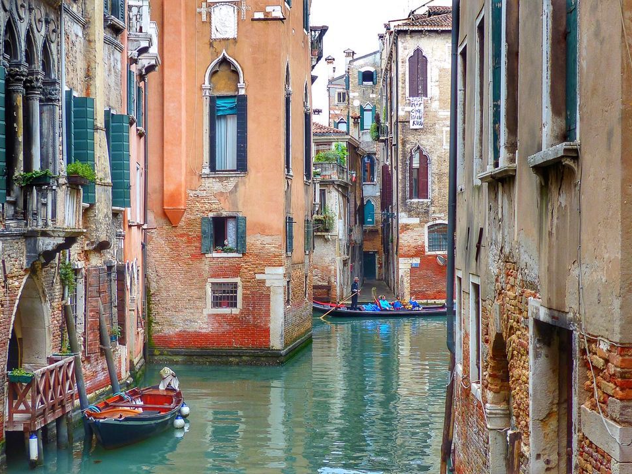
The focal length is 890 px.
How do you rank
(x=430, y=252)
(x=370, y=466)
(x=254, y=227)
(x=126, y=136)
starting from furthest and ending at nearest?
(x=430, y=252) > (x=254, y=227) > (x=126, y=136) > (x=370, y=466)

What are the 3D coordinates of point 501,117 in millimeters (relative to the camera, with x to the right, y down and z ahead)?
(1351, -875, 6528)

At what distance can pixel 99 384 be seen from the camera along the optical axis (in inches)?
563

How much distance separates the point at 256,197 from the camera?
20.5 metres

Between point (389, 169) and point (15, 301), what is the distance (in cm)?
2934

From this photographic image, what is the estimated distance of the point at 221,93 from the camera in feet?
67.7

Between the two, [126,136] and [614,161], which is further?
[126,136]

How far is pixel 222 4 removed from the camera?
20.5 meters

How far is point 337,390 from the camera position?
18064 millimetres

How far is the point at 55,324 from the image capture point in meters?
12.2

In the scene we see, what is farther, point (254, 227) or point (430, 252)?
point (430, 252)

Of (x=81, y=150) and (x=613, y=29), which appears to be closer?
(x=613, y=29)

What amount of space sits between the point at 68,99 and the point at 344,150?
26325mm

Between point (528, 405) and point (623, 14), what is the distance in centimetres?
284

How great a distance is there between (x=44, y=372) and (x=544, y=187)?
7.60 meters

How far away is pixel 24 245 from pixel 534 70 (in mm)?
7274

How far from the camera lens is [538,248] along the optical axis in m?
5.48

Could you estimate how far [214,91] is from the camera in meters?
20.6

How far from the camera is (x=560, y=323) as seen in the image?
4.97 meters

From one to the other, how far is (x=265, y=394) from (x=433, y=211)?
1730cm

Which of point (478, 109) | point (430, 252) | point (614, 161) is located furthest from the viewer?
point (430, 252)

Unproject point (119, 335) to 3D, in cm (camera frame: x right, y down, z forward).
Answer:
(-342, 171, 1554)

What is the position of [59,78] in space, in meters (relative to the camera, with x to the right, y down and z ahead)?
(-3.41, -2.11, 11.89)
